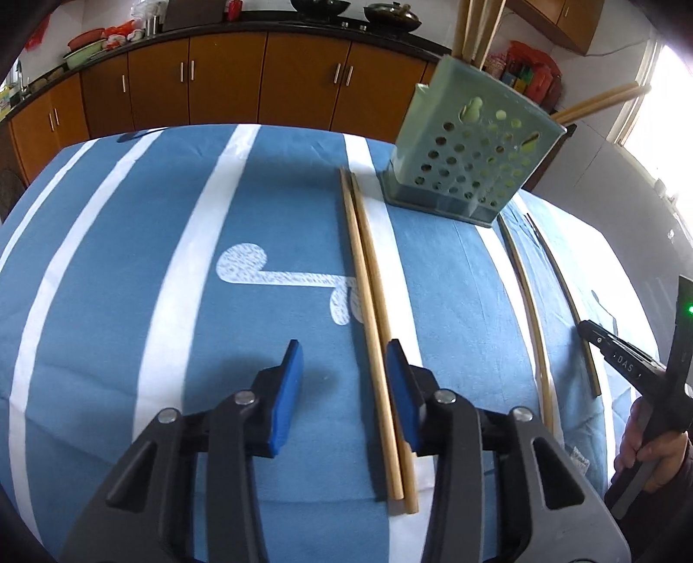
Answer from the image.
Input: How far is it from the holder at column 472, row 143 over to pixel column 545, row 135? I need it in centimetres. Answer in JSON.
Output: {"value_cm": 7.6}
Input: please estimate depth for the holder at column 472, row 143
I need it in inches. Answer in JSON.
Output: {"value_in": 7.0}
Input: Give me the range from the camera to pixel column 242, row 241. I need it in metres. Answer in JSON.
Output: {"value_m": 0.171}
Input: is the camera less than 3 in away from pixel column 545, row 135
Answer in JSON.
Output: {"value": false}
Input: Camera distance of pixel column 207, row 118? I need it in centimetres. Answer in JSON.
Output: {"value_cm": 104.3}
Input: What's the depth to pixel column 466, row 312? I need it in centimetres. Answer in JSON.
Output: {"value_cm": 18.1}
